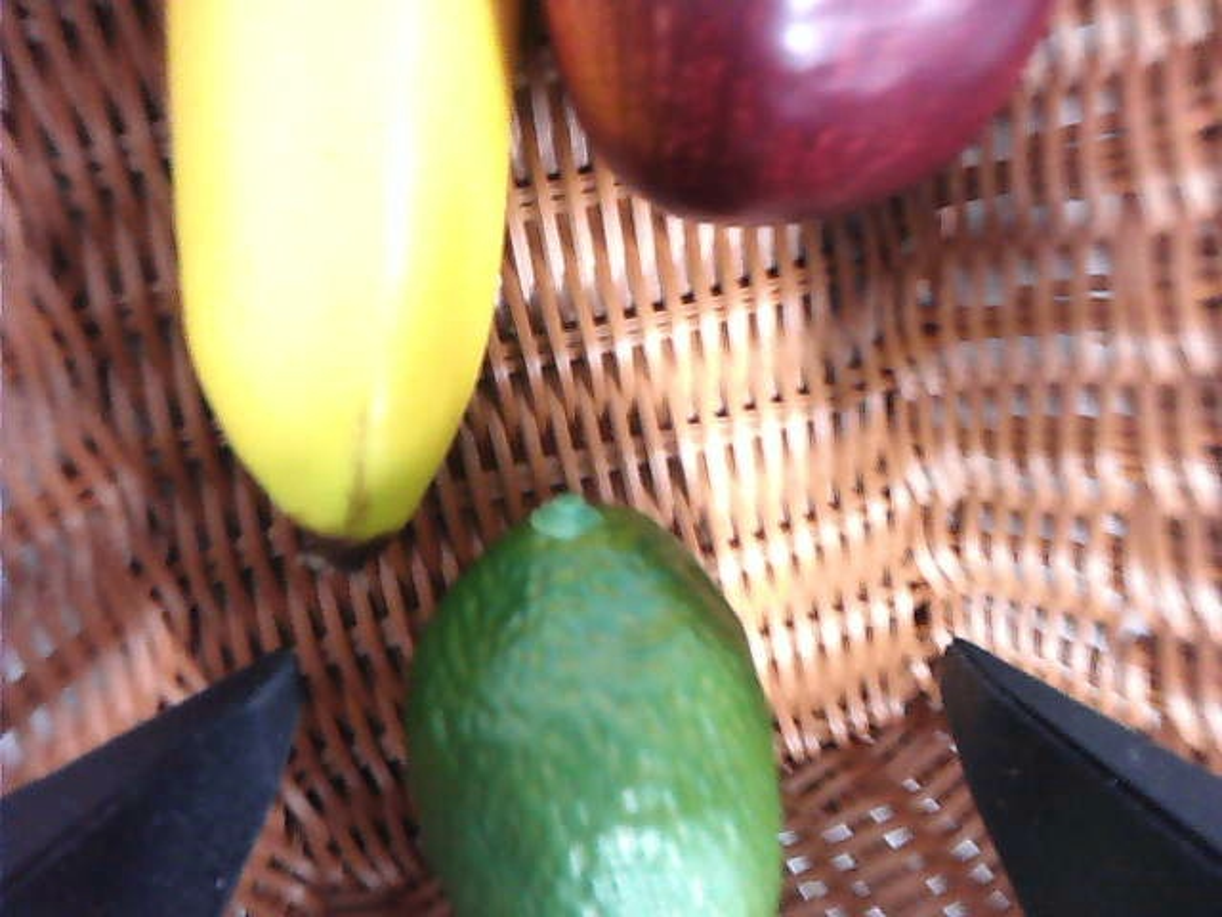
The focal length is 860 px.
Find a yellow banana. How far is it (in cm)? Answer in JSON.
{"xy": [338, 247], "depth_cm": 10.4}
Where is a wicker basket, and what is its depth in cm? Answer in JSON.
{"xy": [802, 497], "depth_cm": 16.5}
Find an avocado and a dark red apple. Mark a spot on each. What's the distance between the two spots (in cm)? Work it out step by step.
Avocado: pixel (594, 723), depth ≈ 10.9 cm
Dark red apple: pixel (795, 86), depth ≈ 9.5 cm
Difference across the image ≈ 7.7 cm
Depth difference = 10.9 − 9.5 = 1.4 cm
Distance = √(difference across the image² + depth difference²) = √(7.7² + 1.4²) = 7.8 cm
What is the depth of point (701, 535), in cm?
16.5
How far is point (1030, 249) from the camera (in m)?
0.13
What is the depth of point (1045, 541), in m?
0.15
